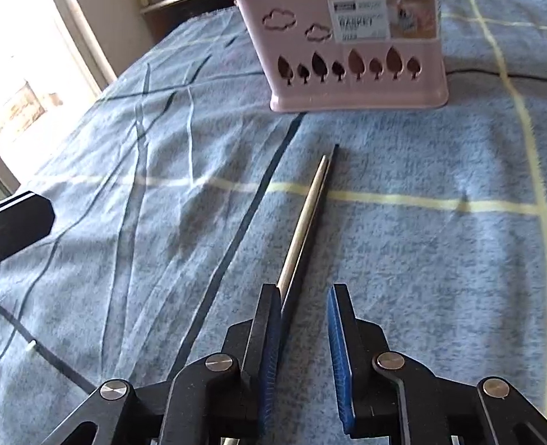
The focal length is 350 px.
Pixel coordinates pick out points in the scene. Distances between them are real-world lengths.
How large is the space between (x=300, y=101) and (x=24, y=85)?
14.056ft

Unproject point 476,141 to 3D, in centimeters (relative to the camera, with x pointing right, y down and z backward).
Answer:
(12.7, -5.0, -18.6)

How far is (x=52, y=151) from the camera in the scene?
0.40m

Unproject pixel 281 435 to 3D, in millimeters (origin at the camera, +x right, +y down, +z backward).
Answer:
(2, 89, -124)

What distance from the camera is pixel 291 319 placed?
0.16 metres

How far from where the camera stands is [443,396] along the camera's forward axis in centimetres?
6.7

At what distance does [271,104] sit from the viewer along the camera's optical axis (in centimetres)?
28.3

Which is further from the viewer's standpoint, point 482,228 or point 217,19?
point 217,19

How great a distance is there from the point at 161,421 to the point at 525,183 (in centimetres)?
20.2

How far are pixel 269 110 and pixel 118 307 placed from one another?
0.19 m

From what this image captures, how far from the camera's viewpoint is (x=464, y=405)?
0.06 meters

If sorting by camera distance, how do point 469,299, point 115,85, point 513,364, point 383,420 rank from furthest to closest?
1. point 115,85
2. point 469,299
3. point 513,364
4. point 383,420

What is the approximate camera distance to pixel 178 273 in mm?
196

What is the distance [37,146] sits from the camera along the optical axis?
8.531 feet

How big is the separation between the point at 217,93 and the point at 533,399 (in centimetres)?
34.7

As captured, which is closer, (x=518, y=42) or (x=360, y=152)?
(x=360, y=152)

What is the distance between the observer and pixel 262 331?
0.309ft
